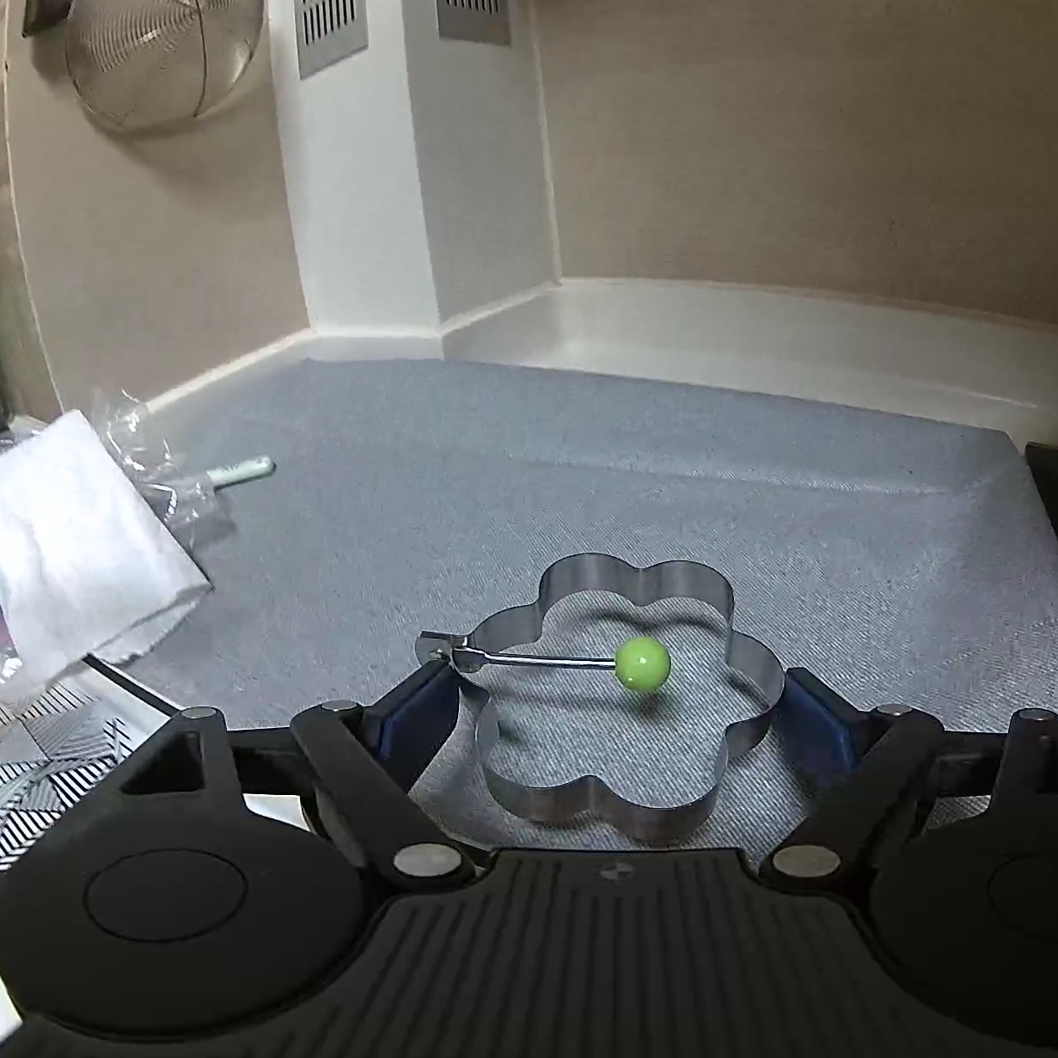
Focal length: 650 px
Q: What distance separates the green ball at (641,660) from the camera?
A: 13.8 cm
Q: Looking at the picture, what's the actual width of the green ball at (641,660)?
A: 1.2 cm
